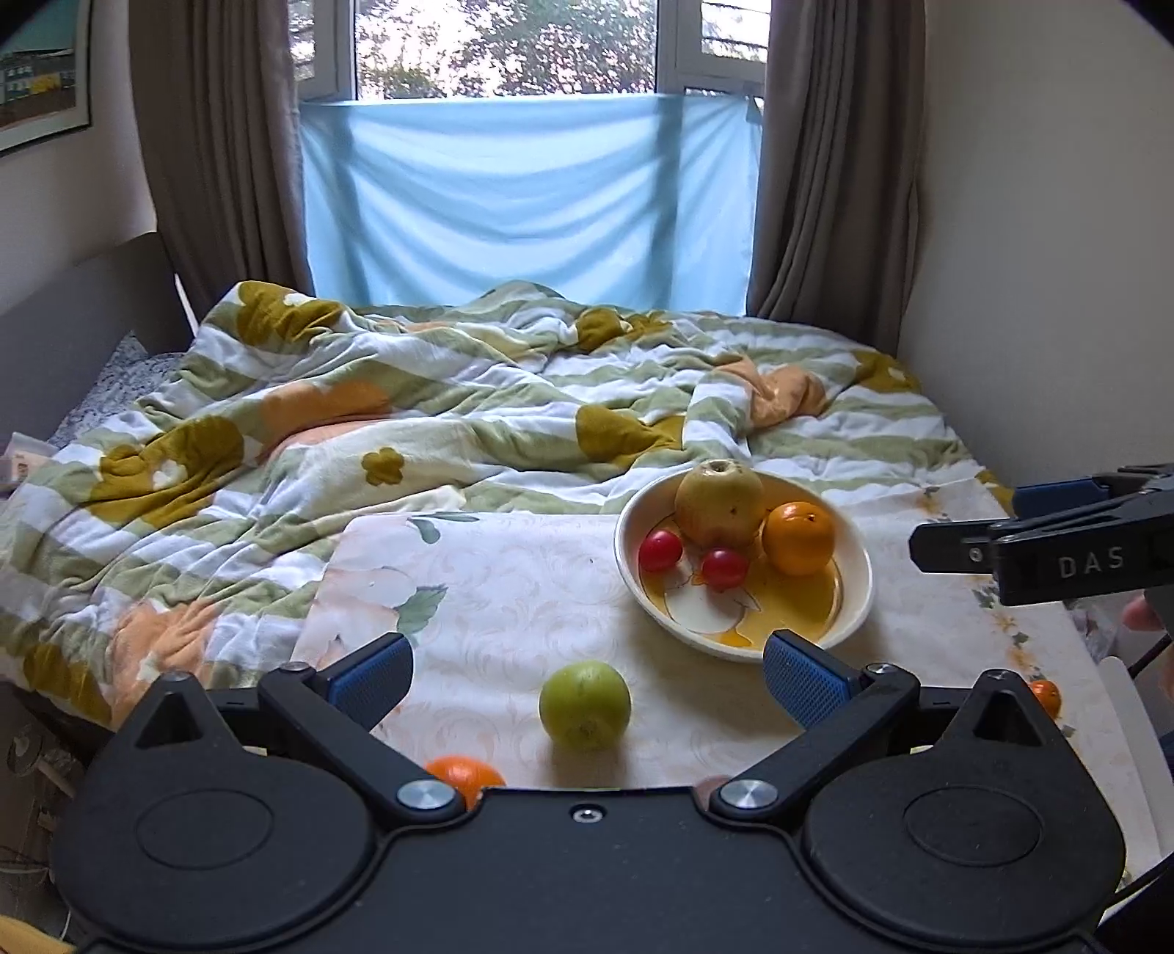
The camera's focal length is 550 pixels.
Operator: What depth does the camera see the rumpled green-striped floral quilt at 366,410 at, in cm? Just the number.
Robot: 86.9
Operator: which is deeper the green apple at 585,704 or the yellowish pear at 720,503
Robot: yellowish pear
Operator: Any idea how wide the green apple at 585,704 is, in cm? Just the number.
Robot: 5.0
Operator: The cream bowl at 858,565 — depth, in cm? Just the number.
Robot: 37.6
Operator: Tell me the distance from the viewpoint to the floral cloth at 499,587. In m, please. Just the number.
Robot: 0.393
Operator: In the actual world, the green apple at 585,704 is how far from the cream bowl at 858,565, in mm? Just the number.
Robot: 236
